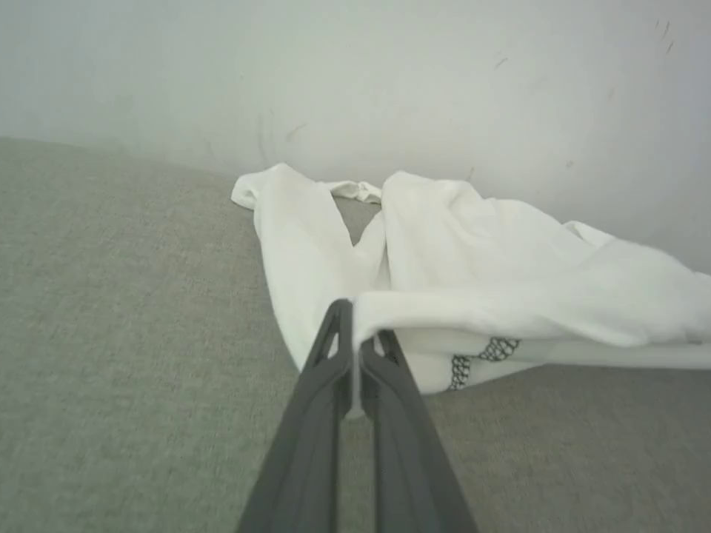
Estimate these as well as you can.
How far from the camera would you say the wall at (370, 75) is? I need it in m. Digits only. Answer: 0.387
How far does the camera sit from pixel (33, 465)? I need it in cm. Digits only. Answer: 12.4
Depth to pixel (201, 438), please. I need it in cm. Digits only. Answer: 14.3
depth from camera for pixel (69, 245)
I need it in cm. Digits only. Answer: 20.9
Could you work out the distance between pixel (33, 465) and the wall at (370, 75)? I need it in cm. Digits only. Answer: 40.2
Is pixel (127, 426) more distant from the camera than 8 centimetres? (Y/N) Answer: Y
